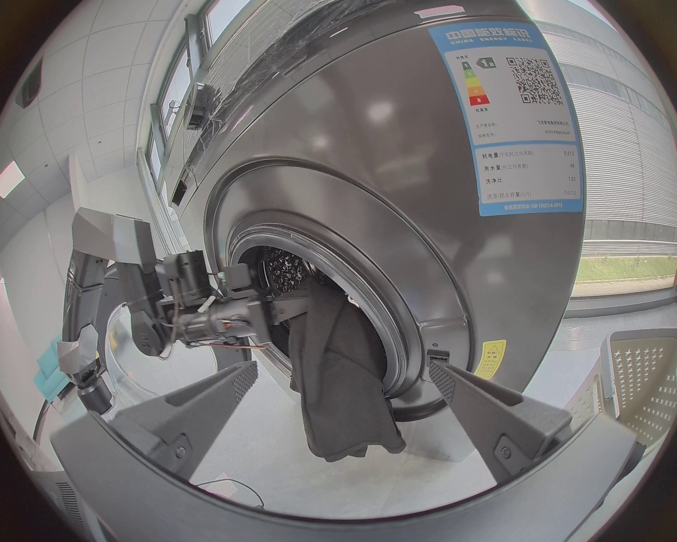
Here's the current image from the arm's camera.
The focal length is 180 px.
Give me the range from the camera to the point at 302,123. 10.5 centimeters.
Give me the range from the camera to the point at 492,362. 11.7 centimeters.
Give me the range from the camera to the point at 187,326. 18.0 centimeters.
Give me the range from the camera to the point at 491,249. 8.7 centimeters.
Give me the range from the camera to the point at 213,152. 16.0 centimeters.
